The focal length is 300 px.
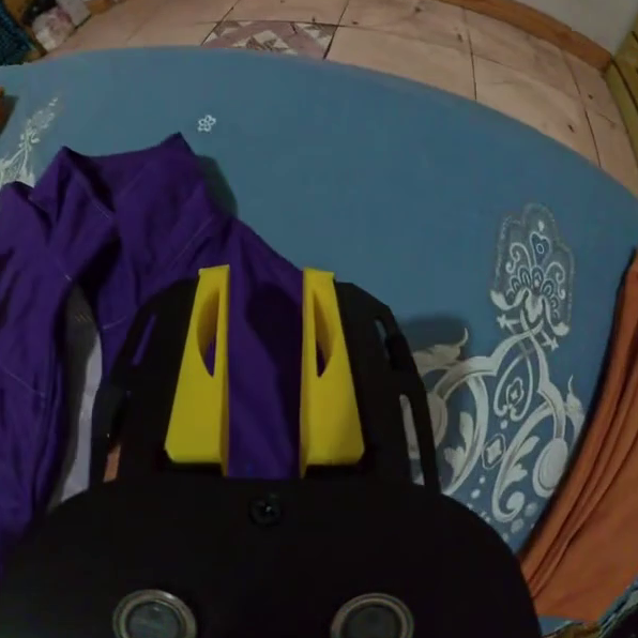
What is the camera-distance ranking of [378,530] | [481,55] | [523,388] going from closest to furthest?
[378,530] < [523,388] < [481,55]

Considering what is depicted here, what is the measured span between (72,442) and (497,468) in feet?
1.365

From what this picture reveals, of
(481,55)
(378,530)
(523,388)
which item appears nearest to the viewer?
(378,530)

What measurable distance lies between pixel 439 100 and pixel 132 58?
45.7 cm

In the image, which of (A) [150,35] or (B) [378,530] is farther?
(A) [150,35]

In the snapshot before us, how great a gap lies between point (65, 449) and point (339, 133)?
44.3 cm

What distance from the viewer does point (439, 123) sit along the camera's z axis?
265 mm

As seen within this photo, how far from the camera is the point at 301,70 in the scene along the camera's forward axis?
0.895 feet

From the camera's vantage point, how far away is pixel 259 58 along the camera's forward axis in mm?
275

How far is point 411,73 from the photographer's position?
33.43 inches

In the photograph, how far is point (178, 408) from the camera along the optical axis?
0.216 ft

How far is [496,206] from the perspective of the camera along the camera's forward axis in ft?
0.839

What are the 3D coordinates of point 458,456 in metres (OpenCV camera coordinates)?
(0.123, 0.119, 0.235)

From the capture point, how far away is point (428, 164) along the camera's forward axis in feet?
0.853

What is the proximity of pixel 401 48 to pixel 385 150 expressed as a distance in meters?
1.116

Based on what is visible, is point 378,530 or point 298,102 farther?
point 298,102

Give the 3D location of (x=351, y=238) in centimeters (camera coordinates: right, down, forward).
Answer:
(3.0, -6.9, 25.3)

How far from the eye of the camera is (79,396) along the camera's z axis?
0.238 metres

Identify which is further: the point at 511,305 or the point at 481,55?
the point at 481,55

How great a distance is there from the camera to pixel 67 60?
295mm

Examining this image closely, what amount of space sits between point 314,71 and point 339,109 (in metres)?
0.072

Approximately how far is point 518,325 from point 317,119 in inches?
11.02

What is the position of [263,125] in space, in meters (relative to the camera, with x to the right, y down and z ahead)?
(-0.052, -0.200, 0.265)
